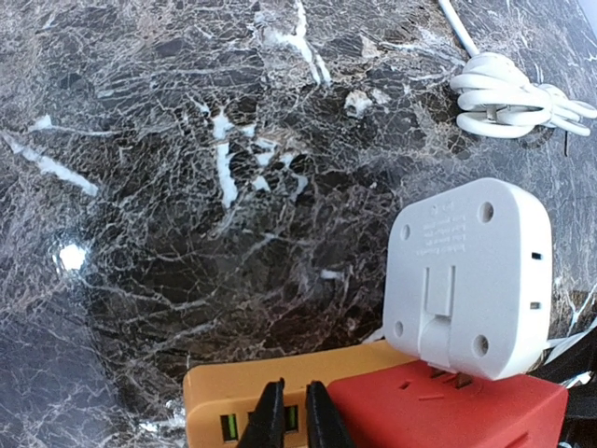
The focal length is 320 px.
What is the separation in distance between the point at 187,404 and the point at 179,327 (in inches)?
1.33

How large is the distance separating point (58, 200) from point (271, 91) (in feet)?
0.33

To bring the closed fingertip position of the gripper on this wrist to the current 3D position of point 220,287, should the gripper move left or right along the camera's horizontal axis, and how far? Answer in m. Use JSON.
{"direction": "left", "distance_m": 0.030}

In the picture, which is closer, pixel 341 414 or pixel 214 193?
pixel 341 414

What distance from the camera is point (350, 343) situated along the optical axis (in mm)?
139

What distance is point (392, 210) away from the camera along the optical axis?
0.15 metres

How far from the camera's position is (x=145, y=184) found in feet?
0.38

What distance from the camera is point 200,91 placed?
0.12m

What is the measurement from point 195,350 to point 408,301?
84 millimetres

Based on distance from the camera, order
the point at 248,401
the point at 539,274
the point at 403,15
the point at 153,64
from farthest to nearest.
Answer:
the point at 403,15, the point at 153,64, the point at 248,401, the point at 539,274

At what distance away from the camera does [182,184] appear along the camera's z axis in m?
0.12

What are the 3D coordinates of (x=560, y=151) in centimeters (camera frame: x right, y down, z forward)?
(24.1, -6.6, 21.0)

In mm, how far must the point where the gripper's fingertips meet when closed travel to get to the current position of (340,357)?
27

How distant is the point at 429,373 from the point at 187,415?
79 mm

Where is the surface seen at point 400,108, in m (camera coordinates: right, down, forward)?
(0.057, -0.061, 0.153)

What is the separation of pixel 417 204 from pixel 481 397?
67 mm

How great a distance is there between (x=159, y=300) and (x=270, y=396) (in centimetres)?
6.1

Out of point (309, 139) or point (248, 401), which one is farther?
point (309, 139)

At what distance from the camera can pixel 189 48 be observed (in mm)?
122

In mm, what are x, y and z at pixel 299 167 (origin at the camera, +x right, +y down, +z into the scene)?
(4, -25, 135)

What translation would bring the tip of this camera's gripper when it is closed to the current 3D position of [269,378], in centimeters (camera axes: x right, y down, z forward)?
(-1.0, -0.2, 0.8)

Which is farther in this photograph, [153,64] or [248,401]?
[153,64]

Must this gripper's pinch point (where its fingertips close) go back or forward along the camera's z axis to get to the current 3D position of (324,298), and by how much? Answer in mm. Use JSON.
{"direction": "forward", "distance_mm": 44}

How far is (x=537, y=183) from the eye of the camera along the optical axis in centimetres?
19.3

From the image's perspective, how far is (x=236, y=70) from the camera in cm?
12.8

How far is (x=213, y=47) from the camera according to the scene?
0.12 meters

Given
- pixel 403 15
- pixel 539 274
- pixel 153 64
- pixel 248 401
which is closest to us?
pixel 539 274
